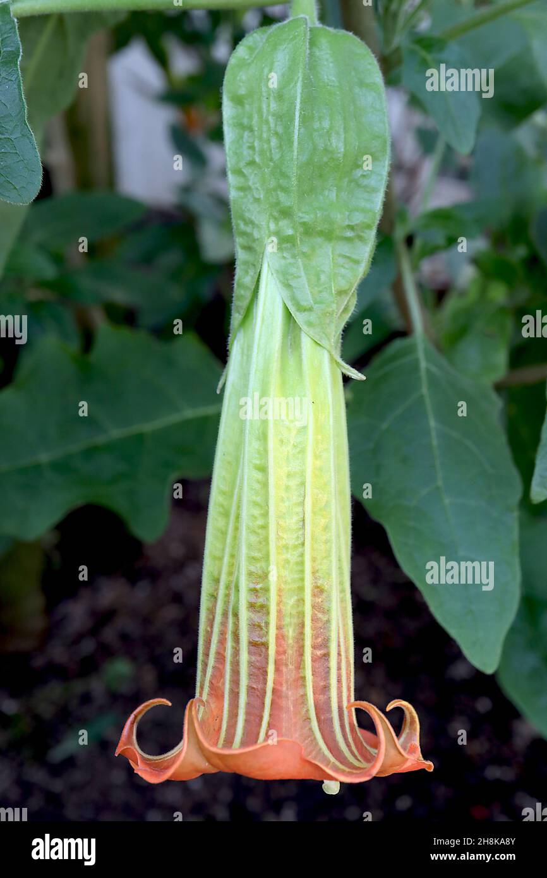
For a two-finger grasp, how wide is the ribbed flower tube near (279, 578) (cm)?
3.4cm
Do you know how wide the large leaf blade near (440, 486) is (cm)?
4.5cm
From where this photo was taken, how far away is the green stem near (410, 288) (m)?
0.417m
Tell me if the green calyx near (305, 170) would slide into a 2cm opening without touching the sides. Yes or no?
no
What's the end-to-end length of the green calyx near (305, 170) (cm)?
8.9cm
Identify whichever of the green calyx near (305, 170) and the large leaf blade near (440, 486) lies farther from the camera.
the large leaf blade
